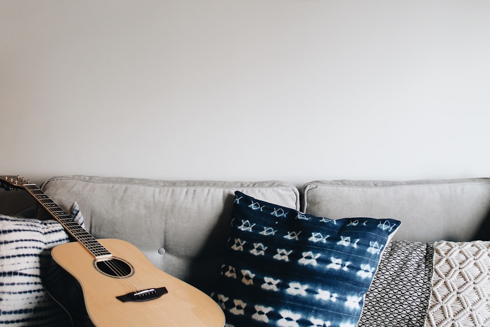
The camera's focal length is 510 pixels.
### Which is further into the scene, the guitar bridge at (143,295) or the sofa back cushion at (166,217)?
The sofa back cushion sits farther back.

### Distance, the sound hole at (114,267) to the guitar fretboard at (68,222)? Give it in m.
About 0.219 m, straight-line.

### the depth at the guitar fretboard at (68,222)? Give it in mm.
Roughly 1535 mm from the viewpoint.

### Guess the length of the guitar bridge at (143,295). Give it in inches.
Around 5.5 in long.

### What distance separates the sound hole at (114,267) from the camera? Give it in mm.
The camera is 1446 mm from the sound hole at (114,267).

